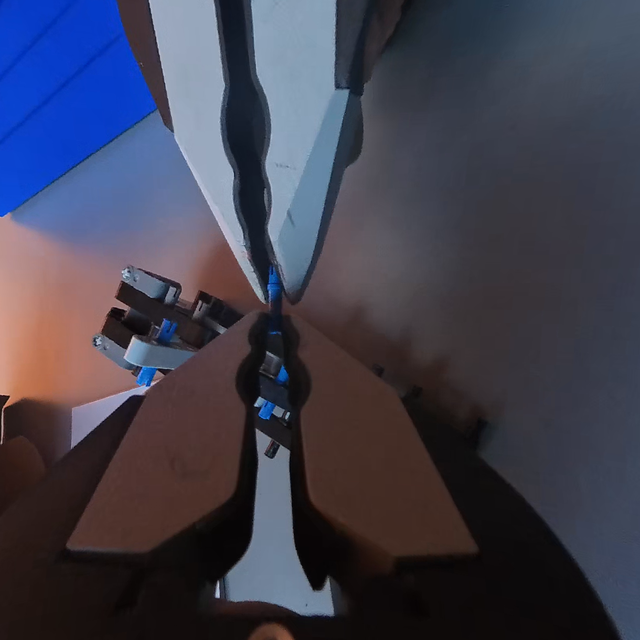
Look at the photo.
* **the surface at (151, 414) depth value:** 9 cm
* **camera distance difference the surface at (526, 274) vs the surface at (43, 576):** 11 cm
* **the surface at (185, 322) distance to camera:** 16 cm
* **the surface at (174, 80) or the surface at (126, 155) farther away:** the surface at (126, 155)
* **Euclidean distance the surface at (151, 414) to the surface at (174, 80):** 11 cm
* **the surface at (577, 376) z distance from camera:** 15 cm
